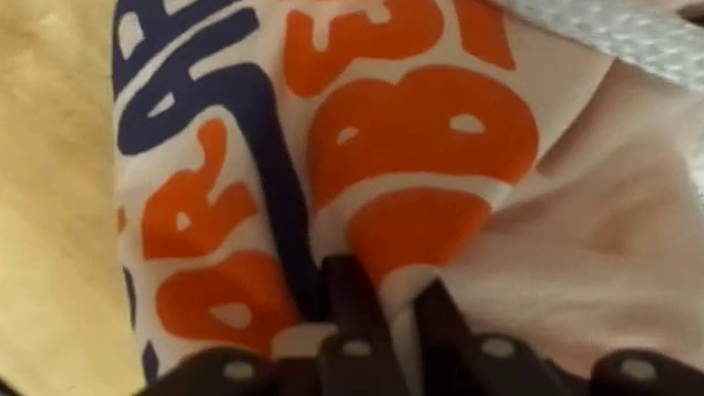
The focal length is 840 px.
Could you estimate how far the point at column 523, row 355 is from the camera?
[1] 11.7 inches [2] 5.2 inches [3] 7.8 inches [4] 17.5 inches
[2] 5.2 inches
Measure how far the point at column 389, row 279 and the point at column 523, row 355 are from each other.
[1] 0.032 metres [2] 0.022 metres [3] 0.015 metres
[1] 0.032 metres
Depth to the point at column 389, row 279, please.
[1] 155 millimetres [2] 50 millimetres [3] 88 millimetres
[1] 155 millimetres
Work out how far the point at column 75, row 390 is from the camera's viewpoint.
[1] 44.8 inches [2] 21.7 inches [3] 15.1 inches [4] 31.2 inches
[3] 15.1 inches
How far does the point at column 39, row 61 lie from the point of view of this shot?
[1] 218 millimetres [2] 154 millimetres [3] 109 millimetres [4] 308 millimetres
[4] 308 millimetres
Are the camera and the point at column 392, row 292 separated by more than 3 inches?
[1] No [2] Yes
[2] Yes
